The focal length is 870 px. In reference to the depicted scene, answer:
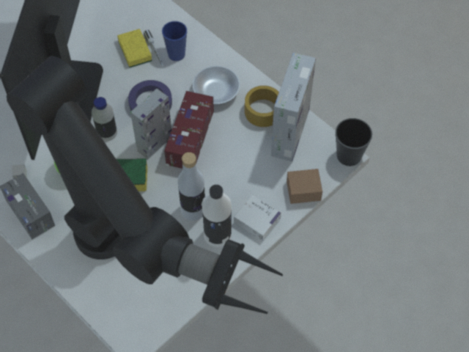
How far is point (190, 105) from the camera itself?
2.163m

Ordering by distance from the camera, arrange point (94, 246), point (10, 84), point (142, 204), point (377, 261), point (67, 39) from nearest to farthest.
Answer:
1. point (142, 204)
2. point (10, 84)
3. point (94, 246)
4. point (67, 39)
5. point (377, 261)

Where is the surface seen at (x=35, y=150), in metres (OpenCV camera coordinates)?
(-0.466, -0.059, 2.045)

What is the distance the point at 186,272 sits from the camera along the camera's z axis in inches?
64.32

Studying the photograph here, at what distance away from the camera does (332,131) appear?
220.4 centimetres

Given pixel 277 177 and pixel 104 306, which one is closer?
pixel 104 306

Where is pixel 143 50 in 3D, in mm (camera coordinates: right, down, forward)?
(-239, -330, 2303)

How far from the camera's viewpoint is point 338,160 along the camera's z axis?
215.7 cm

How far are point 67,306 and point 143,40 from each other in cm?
95.2

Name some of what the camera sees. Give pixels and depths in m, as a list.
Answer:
- cup (175, 39): 2.232 m

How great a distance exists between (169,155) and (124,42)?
1.290 feet

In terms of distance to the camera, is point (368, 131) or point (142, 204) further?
point (368, 131)

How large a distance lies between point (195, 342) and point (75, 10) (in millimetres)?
1092

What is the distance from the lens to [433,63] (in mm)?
3291

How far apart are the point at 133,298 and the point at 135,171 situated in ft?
1.030

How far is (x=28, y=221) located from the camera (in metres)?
1.993

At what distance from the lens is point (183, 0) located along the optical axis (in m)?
3.453

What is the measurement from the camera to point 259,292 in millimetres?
2811
